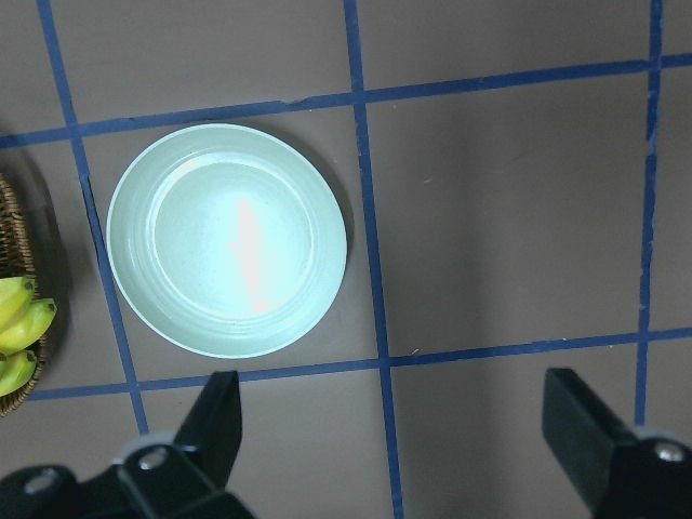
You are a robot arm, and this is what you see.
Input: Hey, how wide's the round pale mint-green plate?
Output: Probably around 0.20 m.
